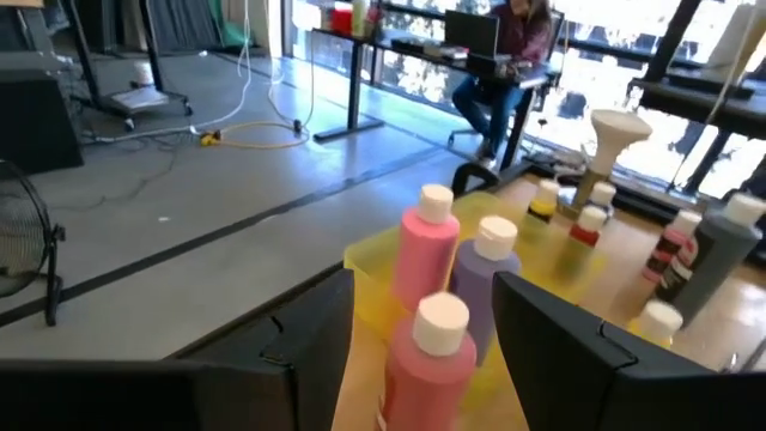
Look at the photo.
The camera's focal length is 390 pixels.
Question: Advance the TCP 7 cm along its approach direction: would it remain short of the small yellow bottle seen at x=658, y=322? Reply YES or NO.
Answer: YES

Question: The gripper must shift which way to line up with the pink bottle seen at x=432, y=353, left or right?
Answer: Right for the pink bottle seen at x=432, y=353.

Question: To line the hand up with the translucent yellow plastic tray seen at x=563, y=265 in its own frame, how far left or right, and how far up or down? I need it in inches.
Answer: Move 8.2 in right and 6.4 in down.

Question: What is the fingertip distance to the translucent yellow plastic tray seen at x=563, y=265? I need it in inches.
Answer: About 16.8 in straight-line.

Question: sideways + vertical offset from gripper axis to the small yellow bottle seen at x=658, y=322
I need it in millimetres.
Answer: Go 214 mm right and 133 mm down.

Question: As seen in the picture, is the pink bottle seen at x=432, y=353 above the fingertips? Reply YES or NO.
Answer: NO.

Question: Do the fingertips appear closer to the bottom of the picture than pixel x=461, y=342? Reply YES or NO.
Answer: NO.

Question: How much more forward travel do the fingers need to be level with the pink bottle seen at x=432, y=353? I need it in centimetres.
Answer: Estimated 7.2 cm.

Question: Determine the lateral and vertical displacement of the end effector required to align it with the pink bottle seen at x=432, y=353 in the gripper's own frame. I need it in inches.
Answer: It's 0.6 in right and 3.2 in down.

